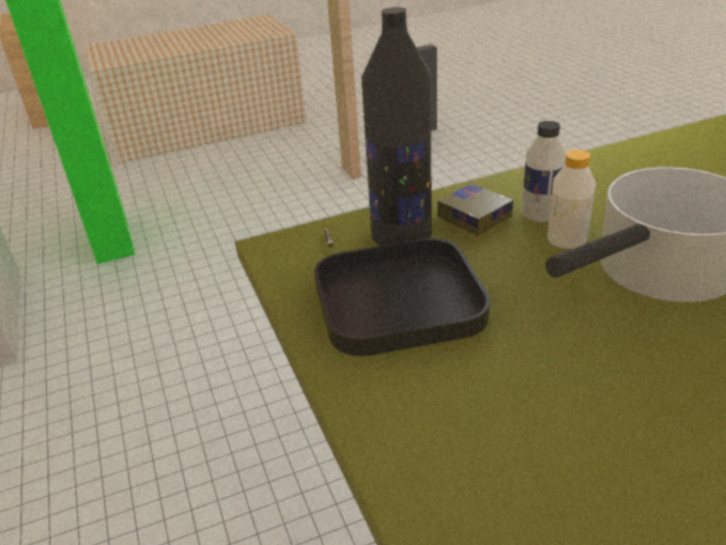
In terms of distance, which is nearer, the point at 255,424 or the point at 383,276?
the point at 383,276

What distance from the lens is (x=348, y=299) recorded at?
0.85 meters

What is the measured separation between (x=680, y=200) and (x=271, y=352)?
1078 millimetres

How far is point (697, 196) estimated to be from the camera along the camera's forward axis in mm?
894

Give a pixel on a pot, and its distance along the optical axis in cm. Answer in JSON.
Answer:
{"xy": [665, 251], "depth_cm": 78.0}

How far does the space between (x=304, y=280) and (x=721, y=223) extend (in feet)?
1.80

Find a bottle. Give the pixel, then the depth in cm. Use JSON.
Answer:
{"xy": [398, 135], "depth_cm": 84.6}

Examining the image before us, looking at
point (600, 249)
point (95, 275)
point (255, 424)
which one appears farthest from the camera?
point (95, 275)

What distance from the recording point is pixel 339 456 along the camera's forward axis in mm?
657

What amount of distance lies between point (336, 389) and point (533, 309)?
26.4cm

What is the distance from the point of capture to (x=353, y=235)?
983 mm

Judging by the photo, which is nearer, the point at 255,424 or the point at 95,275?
the point at 255,424

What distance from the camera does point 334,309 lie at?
2.743 ft

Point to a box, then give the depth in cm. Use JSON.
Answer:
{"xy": [475, 208], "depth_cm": 96.7}

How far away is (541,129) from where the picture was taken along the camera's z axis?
3.020ft

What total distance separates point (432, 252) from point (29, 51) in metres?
1.36

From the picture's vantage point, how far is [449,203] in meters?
0.98

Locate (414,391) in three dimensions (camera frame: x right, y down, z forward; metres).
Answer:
(0.054, 0.127, 0.715)

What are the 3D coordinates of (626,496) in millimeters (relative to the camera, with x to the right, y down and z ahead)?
(231, 197, 595)

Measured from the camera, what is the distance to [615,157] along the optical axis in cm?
113.5
